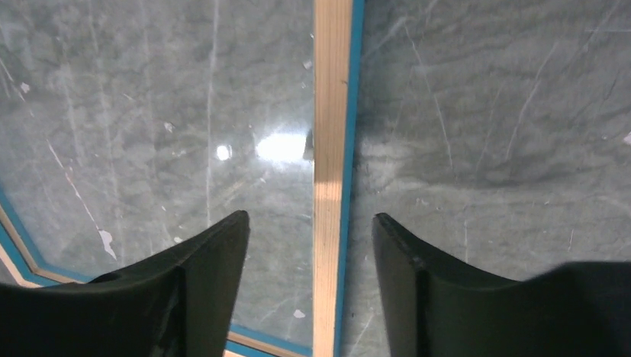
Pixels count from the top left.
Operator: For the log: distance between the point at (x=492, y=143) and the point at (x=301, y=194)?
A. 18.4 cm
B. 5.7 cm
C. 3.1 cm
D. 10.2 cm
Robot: D.
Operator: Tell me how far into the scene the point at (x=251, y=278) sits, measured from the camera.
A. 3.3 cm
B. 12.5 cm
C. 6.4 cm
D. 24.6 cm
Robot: D.
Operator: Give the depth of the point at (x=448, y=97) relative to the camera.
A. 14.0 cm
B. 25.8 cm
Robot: A.
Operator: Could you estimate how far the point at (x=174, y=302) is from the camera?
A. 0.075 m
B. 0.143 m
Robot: A.
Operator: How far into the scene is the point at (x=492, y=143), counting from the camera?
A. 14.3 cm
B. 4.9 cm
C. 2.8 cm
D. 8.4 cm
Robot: A.
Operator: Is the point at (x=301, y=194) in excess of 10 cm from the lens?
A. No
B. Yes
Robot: B.
